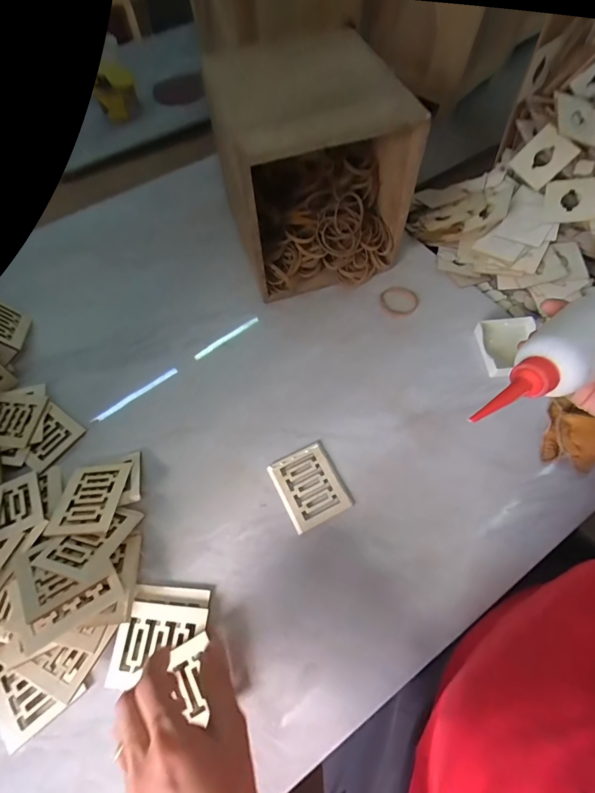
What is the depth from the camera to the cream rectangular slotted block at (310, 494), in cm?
41.8
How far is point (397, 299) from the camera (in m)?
0.54
